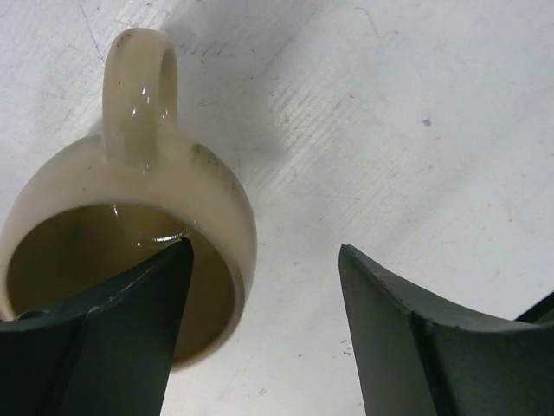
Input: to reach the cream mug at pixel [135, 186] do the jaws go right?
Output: No.
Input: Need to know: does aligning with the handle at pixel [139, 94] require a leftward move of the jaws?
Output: Yes.
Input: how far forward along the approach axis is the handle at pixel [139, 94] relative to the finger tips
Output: About 1.3 cm.
